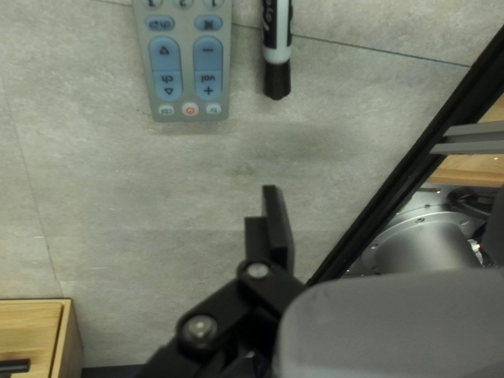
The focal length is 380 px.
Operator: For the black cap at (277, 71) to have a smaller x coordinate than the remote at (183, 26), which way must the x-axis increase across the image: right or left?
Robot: left
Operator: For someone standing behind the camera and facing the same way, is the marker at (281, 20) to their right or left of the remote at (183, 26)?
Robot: right
